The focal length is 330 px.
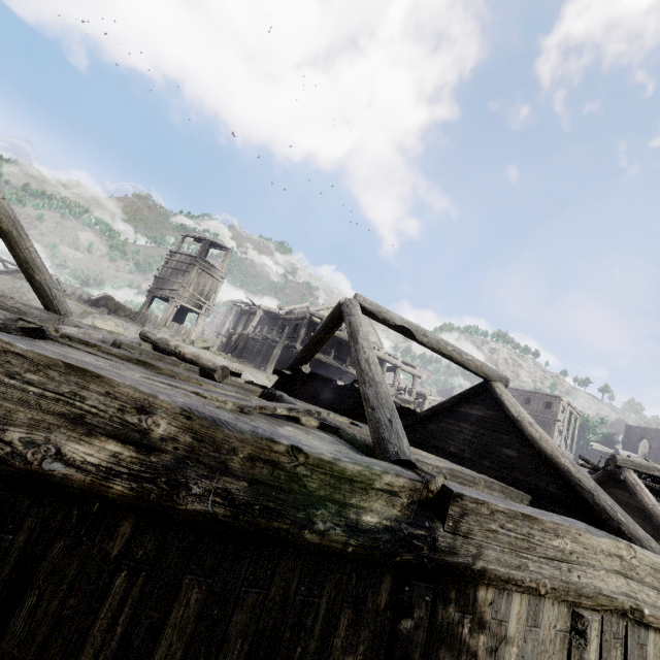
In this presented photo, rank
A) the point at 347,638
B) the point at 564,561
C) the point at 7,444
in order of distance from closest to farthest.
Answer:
1. the point at 7,444
2. the point at 347,638
3. the point at 564,561

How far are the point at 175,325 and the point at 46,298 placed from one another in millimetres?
18908

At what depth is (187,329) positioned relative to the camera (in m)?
26.8

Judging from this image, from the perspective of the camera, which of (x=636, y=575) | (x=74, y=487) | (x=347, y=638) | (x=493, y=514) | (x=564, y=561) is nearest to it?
(x=74, y=487)

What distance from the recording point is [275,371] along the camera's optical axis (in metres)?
10.6

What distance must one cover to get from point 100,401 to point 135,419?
283mm

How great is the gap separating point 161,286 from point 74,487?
1080 inches

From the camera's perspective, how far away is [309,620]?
9.35 feet

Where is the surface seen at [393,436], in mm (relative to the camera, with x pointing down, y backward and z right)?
(1329, -4109, 790)

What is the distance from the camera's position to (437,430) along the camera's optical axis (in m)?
10.4

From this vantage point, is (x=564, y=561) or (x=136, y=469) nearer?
(x=136, y=469)

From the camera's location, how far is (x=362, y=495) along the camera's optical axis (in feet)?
10.3

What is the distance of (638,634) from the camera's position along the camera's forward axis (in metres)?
4.13

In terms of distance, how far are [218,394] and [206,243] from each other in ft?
84.8

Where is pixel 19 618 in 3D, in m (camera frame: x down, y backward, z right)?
(1.92, -2.20, -2.07)

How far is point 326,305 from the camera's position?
26500 millimetres

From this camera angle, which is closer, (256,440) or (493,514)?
(256,440)

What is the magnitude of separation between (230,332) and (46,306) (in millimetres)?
23721

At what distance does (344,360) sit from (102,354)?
23156mm

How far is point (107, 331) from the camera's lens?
10.2 m

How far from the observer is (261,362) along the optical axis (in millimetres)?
23016

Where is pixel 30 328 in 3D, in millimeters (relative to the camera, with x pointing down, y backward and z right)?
(-19, -4016, -3645)

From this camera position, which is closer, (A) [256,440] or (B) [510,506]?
(A) [256,440]
